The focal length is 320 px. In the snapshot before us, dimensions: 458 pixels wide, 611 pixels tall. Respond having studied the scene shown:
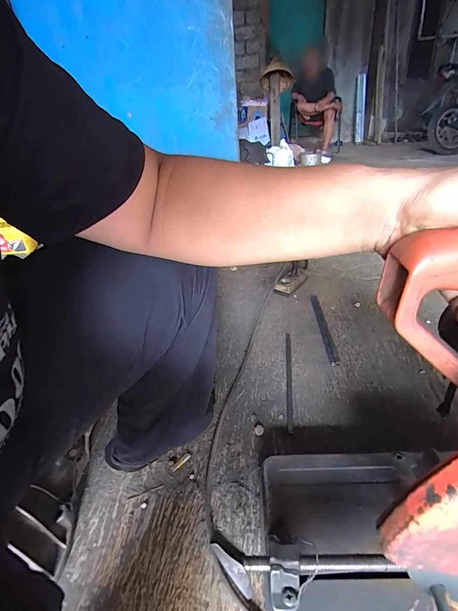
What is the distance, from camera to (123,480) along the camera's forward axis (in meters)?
0.586

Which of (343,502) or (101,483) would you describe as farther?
(101,483)

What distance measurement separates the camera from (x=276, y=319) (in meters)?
0.947

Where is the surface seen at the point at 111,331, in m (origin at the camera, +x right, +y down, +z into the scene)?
(-0.139, 0.030, 0.373)

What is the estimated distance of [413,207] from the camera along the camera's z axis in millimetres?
189

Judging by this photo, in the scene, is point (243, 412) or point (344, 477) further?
point (243, 412)

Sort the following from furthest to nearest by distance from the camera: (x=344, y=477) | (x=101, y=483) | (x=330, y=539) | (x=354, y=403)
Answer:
(x=354, y=403) → (x=101, y=483) → (x=344, y=477) → (x=330, y=539)

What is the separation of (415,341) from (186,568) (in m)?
0.488

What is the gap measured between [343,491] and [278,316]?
53.8 centimetres

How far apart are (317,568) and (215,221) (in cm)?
41.6

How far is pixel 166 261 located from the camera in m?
0.360

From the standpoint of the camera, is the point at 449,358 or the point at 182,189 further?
the point at 182,189

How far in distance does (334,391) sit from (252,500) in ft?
0.971

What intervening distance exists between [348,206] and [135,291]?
248 mm

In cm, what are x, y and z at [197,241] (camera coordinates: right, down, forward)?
(-2.8, -5.9, 28.7)

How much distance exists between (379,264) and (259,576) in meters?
1.002

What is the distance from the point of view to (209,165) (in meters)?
0.280

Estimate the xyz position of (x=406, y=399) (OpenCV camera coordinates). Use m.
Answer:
(0.374, 0.198, 0.665)

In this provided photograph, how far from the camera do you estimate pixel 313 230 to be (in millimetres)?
235

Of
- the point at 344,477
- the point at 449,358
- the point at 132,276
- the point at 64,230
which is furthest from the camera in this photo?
the point at 344,477

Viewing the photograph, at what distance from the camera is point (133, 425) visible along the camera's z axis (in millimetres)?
507

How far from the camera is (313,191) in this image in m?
0.221

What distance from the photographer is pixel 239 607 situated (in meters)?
0.426
